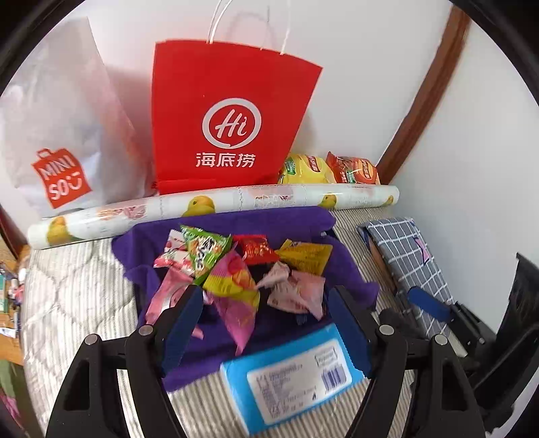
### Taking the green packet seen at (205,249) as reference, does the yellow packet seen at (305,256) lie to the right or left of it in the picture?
right

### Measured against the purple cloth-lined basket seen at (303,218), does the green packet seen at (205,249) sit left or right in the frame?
left

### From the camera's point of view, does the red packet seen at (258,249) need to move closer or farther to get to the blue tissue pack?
closer

